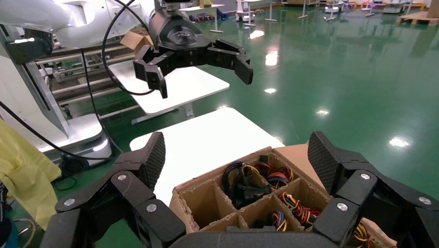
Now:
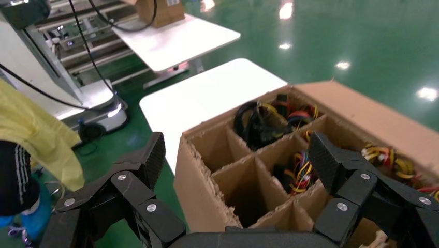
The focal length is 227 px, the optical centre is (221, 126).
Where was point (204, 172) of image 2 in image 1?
[194, 227]
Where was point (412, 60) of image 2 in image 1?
[381, 115]
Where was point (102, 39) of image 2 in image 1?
[97, 74]
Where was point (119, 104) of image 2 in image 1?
[106, 139]
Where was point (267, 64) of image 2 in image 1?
[252, 109]
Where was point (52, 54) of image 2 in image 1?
[45, 85]
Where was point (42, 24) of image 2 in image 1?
[41, 58]
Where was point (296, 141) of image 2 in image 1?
[275, 200]
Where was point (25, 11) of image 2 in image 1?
[28, 49]
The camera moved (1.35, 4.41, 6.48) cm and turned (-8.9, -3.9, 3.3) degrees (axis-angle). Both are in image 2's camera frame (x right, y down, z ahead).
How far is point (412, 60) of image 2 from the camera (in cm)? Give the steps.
Same point in image 1: (381, 115)
Lens distortion: small
Corrected for the turn = (381, 115) rotated by (8.9, 3.9, -3.3) degrees = (408, 67)
Parallax in y = 67 - 60 = 7 px, too small to triangulate
Estimated depth: about 182.0 cm
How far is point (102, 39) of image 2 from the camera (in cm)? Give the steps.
Same point in image 1: (97, 74)
Lens distortion: small
Corrected for the turn = (97, 74) rotated by (8.9, 3.9, -3.3) degrees = (107, 45)
Parallax in y = 45 - 39 = 6 px, too small to triangulate
Estimated depth: about 217.6 cm
